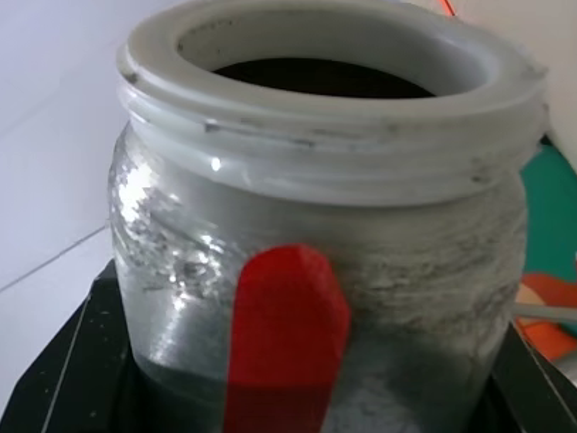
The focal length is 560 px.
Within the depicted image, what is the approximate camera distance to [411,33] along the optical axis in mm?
66

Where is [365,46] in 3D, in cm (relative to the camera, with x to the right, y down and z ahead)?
(0.9, -2.0, 6.8)

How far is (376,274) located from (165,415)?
0.095ft

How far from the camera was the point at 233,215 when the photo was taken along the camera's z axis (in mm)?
54

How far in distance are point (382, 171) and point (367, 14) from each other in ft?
0.079

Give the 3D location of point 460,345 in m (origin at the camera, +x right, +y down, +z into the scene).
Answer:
(0.018, 0.013, 0.059)

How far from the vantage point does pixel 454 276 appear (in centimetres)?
5.7

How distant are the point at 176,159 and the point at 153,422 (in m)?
0.032

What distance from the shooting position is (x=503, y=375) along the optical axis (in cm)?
6.7

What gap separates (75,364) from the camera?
0.062m

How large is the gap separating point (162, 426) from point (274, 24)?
0.049 metres

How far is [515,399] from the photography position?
0.208 ft

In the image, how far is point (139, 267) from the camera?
58mm

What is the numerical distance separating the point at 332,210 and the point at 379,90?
0.075ft

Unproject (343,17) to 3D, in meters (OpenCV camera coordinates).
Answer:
(0.006, -0.024, 0.067)

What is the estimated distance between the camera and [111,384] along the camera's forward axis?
2.36 inches

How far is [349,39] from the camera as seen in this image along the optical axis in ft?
0.224
